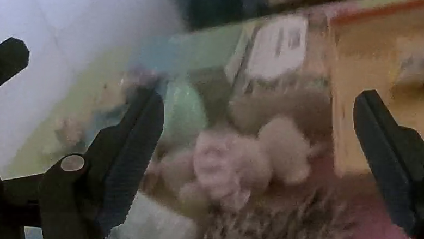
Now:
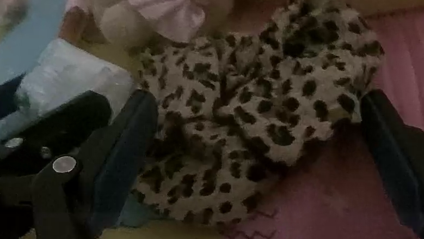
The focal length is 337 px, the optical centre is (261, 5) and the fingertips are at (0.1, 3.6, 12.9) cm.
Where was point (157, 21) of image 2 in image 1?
[220, 198]
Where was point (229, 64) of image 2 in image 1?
[268, 230]
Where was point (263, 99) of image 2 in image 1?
out of view
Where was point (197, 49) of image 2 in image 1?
[247, 219]
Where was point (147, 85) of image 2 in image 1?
[212, 235]
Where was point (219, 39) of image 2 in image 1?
[261, 215]
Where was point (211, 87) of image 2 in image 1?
out of view
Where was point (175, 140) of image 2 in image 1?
out of view
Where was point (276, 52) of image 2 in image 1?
[296, 225]
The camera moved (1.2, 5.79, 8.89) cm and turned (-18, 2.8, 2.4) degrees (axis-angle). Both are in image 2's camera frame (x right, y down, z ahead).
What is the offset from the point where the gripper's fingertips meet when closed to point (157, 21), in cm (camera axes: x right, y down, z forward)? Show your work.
In image 1: (220, 198)
Lens distortion: large, but it mostly cancels out here
Corrected for the turn = (220, 198) rotated by (18, -2.8, -2.4) degrees = (214, 78)
Shift in x = 214 - 157 = 57 px
Pixels from centre = 214 - 261 = -47 px
Depth = (focal length * move right - pixels from centre * move ahead) / shift = (337 * 1.2 - (-47) * 8.89) / 57 = (404.4 - (-417.83)) / 57 = 822.23 / 57 = 14.4 cm
Right of the camera ~ -4.6 cm
Down from the camera ~ 0.7 cm
Offset = (right, down, depth) - fingertips = (-4.6, 0.7, 14.4) - (0.1, 3.6, 12.9) = (-4.7, -2.9, 1.5) cm
Would closing now pinch that exact spot? no
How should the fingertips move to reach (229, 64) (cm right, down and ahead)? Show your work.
In image 1: (268, 230)
Lens distortion: too large to triangulate
Depth by eye ~ 12.8 cm
Right of the camera = (x - centre x) * depth / focal length = (229 - 261) * 12.8 / 337 = -1.2 cm
Down from the camera = (y - centre y) * depth / focal length = (64 - 5) * 12.8 / 337 = 2.2 cm
Offset = (right, down, depth) - fingertips = (-1.2, 2.2, 12.8) - (0.1, 3.6, 12.9) = (-1.3, -1.4, -0.1) cm
Would closing now pinch that exact spot? maybe
